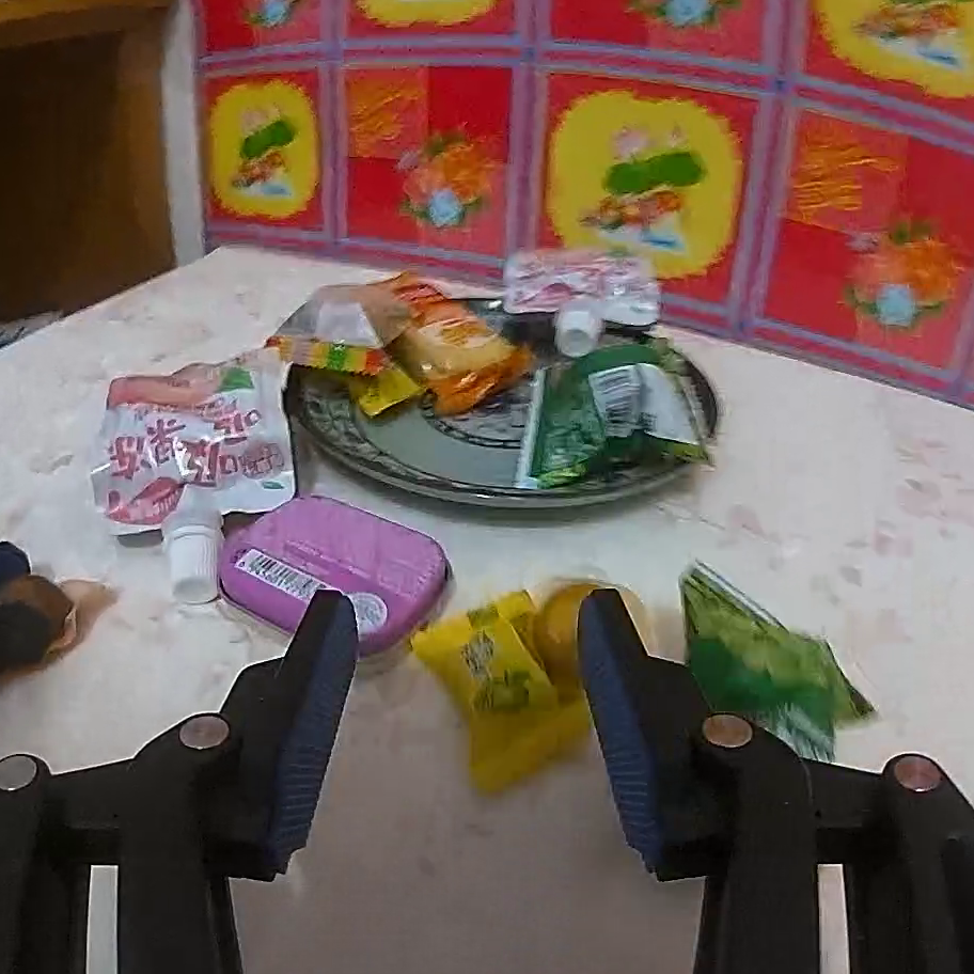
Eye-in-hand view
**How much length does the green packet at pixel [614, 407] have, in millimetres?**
62 mm

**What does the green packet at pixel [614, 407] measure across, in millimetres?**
38 mm

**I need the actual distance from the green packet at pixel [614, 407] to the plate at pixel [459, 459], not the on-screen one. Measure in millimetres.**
61 mm

